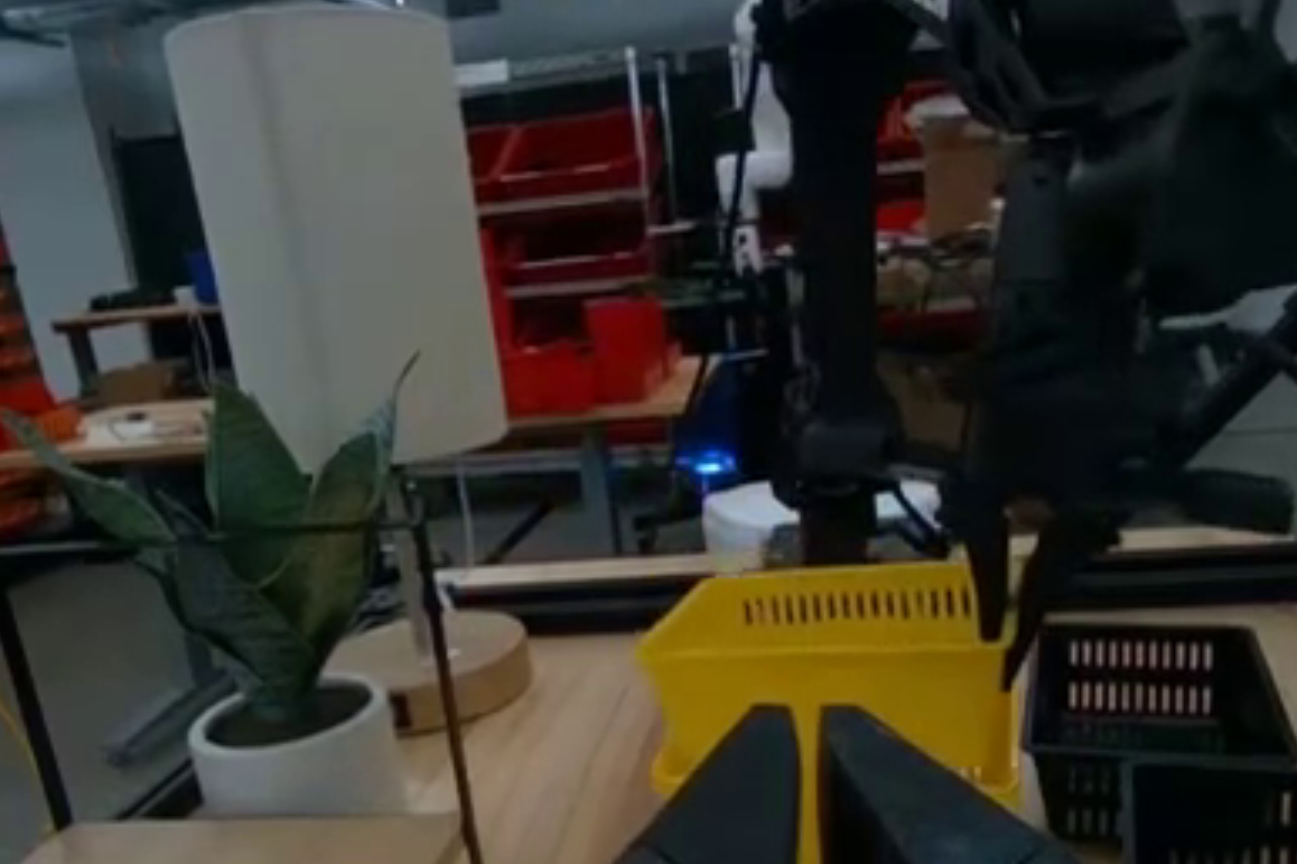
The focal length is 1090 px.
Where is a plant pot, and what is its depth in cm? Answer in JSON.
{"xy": [330, 771], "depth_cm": 52.5}
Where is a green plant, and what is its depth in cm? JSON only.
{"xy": [263, 583], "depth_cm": 49.9}
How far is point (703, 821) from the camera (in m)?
0.077
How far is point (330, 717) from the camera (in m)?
0.561
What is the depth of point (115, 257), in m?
4.717
